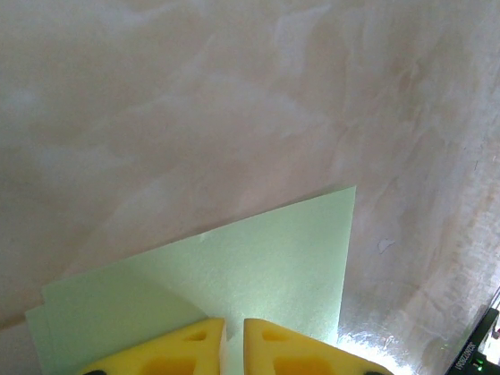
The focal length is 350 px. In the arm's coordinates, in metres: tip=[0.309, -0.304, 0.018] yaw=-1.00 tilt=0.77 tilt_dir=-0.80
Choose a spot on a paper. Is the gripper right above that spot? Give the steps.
Paper: at (273, 258)
Going straight down, the gripper lands at: (226, 330)
Gap right in the picture ≈ 0.018 m
Gap up in the picture ≈ 0.016 m
Picture right, in the arm's axes = (cos(yaw), sin(yaw)) = (cos(-1.00), sin(-1.00)) = (0.540, -0.841)
Picture up, in the arm's axes = (-sin(yaw), cos(yaw)) = (0.841, 0.540)
Move = gap right * picture right + gap up * picture up = 0.018 * (0.540, -0.841) + 0.016 * (0.841, 0.540) = (0.023, -0.006) m
New position = tip + move = (0.309, -0.304) + (0.023, -0.006) = (0.332, -0.310) m
Distance to move = sqrt(0.023^2 + (-0.006)^2) = 0.024 m
Lined up (within 0.02 m)? 0.024 >= 0.02, so no
